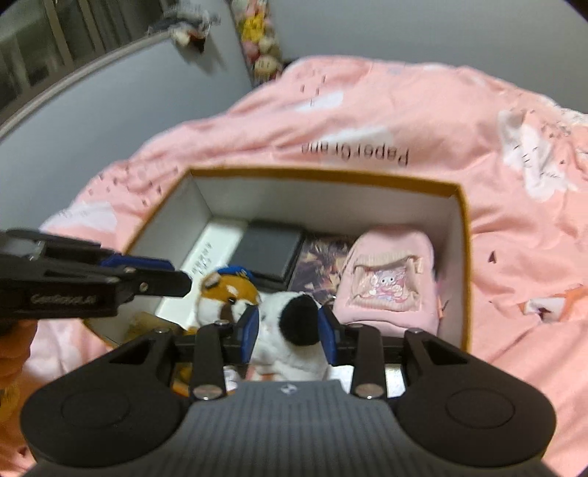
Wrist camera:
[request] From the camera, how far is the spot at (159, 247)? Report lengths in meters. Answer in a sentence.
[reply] Looking through the camera, the spot at (159, 247) is about 0.288 m away.
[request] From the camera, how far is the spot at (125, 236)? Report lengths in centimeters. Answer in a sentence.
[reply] The spot at (125, 236) is at a depth of 39.9 cm.
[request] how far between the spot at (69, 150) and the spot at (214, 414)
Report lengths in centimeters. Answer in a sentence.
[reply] The distance separating the spot at (69, 150) and the spot at (214, 414) is roughly 142.4 cm.
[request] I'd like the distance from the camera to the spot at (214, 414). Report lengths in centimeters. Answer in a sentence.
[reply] The spot at (214, 414) has a depth from the camera of 4.9 cm.
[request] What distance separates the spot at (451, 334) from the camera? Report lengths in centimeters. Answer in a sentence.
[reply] The spot at (451, 334) has a depth from the camera of 16.3 cm.
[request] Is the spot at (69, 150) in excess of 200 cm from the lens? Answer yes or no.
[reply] no
